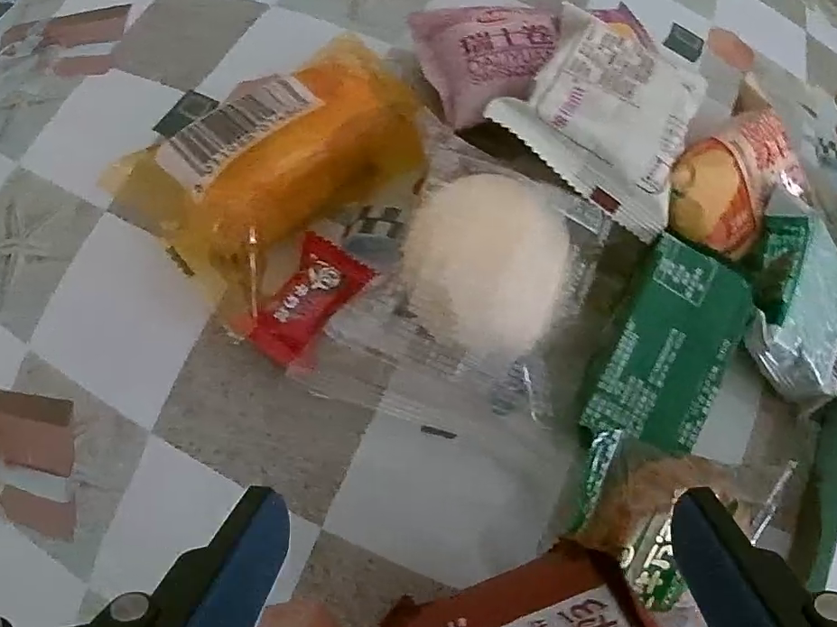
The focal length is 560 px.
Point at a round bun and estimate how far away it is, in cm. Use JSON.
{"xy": [486, 249], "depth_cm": 15.3}
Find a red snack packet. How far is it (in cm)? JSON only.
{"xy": [330, 277], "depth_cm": 17.2}
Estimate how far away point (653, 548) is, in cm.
14.9
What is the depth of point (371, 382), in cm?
18.0
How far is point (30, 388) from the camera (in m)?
0.156
